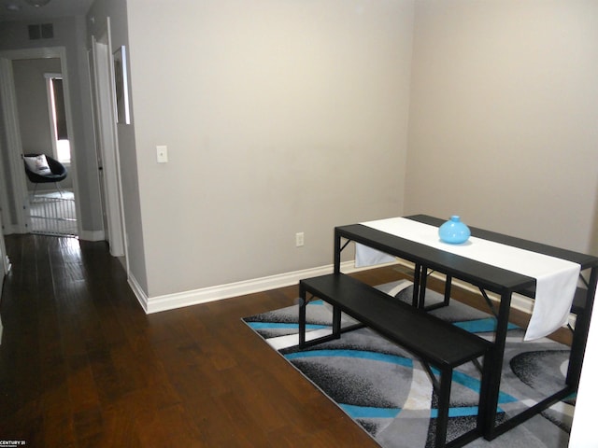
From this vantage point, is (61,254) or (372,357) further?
(61,254)

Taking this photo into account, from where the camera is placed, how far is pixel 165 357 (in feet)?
8.63

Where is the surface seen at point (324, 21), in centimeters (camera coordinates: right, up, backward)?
(20, 158, -346)

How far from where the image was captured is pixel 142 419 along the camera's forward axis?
81.6 inches

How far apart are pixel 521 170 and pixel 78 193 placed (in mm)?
4548

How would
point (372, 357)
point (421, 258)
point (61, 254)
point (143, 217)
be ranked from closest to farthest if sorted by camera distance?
point (421, 258) < point (372, 357) < point (143, 217) < point (61, 254)

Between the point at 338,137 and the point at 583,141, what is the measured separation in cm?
175

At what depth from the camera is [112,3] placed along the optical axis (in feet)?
10.4

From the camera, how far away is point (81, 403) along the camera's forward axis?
2.18m

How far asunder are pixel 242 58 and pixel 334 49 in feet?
2.67

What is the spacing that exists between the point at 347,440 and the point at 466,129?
2536mm

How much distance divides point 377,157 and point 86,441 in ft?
9.96

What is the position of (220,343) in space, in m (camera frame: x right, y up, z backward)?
(-0.50, -0.75, -2.80)

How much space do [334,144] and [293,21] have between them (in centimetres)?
100

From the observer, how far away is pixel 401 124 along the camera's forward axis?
4039 mm

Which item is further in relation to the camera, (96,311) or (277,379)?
(96,311)

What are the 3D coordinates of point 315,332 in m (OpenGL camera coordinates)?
(0.11, -0.71, -2.89)

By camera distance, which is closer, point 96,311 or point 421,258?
point 421,258

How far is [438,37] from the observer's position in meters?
3.64

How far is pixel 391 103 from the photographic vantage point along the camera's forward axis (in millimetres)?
3949

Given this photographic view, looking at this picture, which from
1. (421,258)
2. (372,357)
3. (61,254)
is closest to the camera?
(421,258)

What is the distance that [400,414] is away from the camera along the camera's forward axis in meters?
2.11

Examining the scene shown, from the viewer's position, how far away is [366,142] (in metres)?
3.89
